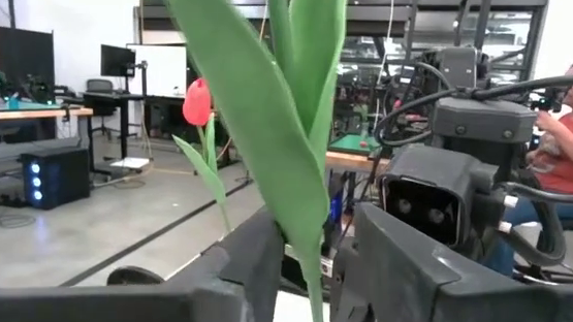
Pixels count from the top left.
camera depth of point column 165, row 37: 5.38 metres
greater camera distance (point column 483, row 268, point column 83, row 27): point column 83, row 27
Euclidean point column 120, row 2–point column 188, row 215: 3.90 metres
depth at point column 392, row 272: 0.08 metres
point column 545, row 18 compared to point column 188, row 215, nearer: point column 188, row 215
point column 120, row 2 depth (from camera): 5.07 metres
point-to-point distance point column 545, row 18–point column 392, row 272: 5.06 metres
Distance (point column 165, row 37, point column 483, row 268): 6.03 metres
